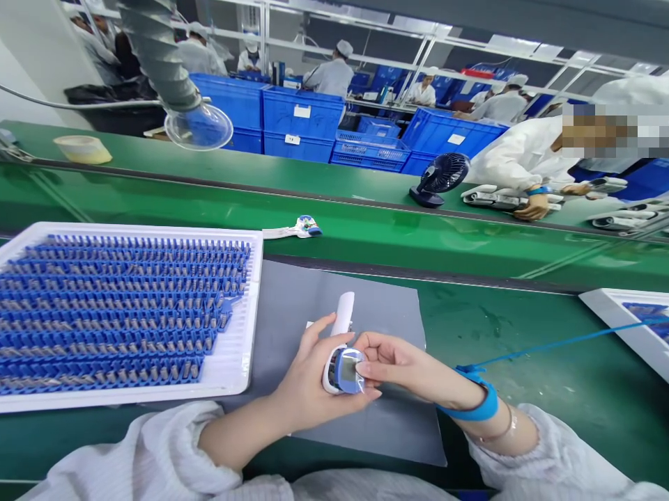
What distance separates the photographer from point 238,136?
163.8 cm

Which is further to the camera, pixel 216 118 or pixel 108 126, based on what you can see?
pixel 108 126

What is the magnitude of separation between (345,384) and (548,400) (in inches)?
14.78

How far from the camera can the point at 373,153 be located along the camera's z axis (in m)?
1.83

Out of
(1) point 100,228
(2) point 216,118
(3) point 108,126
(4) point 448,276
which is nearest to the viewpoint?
(1) point 100,228

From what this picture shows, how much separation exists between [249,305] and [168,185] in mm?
746

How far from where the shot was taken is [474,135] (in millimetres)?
1720

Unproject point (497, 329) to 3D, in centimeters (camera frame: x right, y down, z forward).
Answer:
(30.4, 19.9, 44.5)

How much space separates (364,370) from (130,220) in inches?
41.91

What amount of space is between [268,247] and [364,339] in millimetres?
329

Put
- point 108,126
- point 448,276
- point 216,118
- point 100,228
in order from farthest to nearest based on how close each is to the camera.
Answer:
point 108,126, point 216,118, point 448,276, point 100,228

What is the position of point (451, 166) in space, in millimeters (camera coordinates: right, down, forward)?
(336, -326, 687)

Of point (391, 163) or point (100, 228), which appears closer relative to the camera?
point (100, 228)

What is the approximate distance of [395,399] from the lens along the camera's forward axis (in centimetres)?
30.4

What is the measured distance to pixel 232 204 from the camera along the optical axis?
82.5cm

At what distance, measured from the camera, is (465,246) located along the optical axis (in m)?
1.38

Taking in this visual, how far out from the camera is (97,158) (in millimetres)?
583

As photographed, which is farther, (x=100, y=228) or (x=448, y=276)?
(x=448, y=276)

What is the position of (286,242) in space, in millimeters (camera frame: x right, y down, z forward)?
(-118, -26, 505)

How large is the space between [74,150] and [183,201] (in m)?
0.32

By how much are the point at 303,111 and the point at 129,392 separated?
1.95 meters

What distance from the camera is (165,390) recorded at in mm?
208

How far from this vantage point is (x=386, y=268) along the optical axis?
0.49 meters
